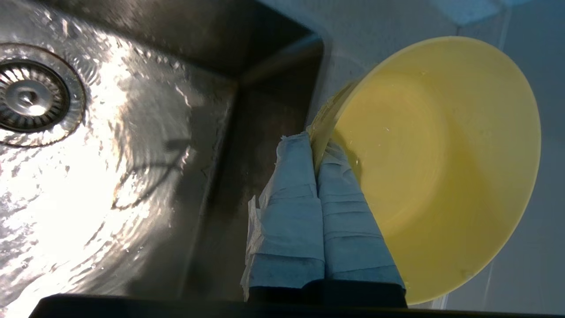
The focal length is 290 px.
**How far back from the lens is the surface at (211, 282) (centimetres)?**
~36.7 cm

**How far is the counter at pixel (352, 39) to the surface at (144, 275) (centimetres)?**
~41.1 cm

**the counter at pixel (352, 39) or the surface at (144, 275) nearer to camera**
The counter at pixel (352, 39)

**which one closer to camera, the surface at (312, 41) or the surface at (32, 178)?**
The surface at (312, 41)

